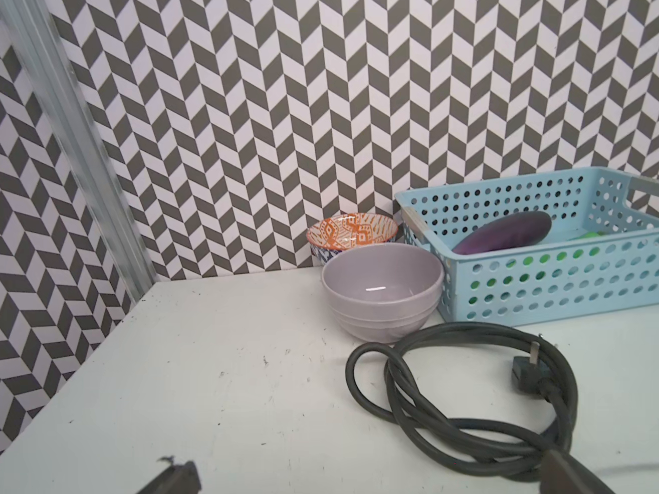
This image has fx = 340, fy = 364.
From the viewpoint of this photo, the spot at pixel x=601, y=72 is 44.6 centimetres away.
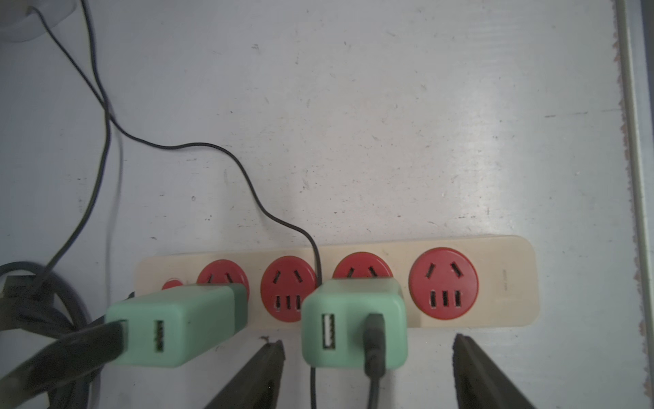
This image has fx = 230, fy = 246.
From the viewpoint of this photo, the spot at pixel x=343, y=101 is 16.6 centimetres away.
